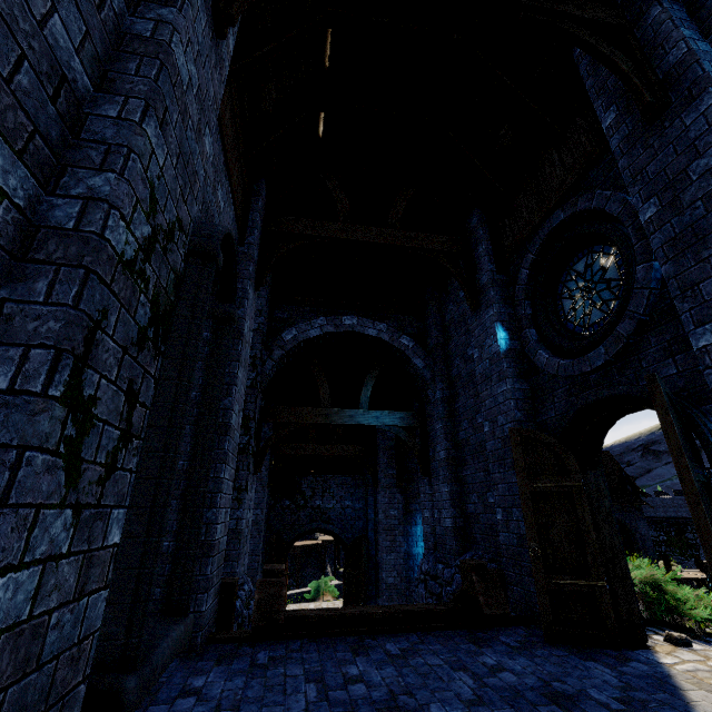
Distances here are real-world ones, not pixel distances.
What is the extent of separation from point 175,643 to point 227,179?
5383 mm

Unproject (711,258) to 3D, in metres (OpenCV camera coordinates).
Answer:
(3.14, -0.86, 3.15)

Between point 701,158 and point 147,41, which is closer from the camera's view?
point 147,41

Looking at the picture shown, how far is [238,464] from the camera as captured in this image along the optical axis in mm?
7566

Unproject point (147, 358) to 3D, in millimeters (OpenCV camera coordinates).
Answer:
(-1245, 17, 2125)

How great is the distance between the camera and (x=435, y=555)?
8422 millimetres

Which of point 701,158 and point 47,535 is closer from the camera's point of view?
point 47,535

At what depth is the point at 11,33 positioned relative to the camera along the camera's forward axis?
1382 millimetres

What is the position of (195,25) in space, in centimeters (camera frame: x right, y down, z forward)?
(-116, -238, 256)

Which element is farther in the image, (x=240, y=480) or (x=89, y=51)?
(x=240, y=480)

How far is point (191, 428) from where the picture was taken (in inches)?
160

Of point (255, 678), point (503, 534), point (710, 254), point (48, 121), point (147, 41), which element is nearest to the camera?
point (48, 121)

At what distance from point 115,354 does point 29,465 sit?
0.65m

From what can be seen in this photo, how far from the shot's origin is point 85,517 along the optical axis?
1.58m

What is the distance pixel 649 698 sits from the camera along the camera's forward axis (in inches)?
123

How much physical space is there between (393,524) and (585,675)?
34.6 feet

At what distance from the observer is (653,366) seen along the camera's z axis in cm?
399

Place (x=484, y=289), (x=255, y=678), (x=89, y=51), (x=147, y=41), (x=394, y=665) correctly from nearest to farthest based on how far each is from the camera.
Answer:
(x=89, y=51) < (x=147, y=41) < (x=255, y=678) < (x=394, y=665) < (x=484, y=289)

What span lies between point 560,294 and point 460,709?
548cm

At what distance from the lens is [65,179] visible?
166 centimetres

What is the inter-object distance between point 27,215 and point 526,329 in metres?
6.31

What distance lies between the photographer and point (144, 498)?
8.72 ft

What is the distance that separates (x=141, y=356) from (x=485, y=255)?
264 inches
